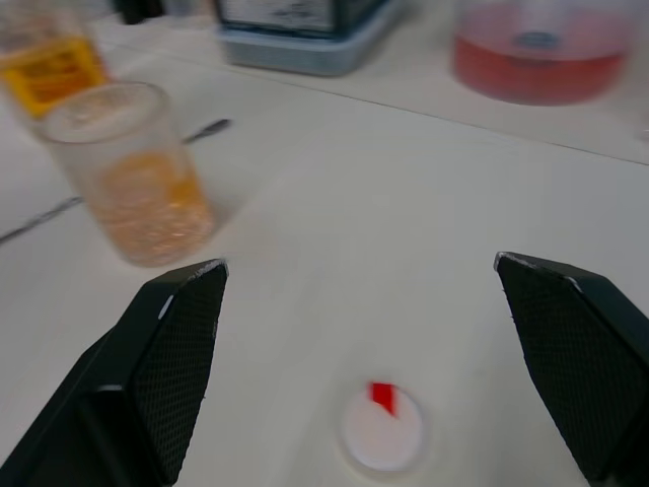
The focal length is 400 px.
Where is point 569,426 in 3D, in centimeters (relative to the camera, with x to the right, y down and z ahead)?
(4.6, 3.6, 7.4)

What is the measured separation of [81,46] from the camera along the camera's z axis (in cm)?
35.4

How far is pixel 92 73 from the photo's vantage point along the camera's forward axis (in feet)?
1.218

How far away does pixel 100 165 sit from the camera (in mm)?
204

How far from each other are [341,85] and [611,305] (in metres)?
0.395

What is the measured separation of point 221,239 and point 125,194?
0.242ft

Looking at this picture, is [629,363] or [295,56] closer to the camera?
[629,363]

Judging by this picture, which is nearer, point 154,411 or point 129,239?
point 154,411

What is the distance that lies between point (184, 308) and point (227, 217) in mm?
222

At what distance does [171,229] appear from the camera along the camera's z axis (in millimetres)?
248

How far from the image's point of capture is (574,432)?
7.2cm

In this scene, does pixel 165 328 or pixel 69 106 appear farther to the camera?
pixel 69 106

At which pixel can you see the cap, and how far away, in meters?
[381,430], 0.178 meters

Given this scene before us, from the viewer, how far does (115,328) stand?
0.064 metres

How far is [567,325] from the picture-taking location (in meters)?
0.074

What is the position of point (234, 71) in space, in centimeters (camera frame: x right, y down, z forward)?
(-10.4, -19.3, 45.9)

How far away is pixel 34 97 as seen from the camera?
0.348 meters

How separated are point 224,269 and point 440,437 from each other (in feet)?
0.425
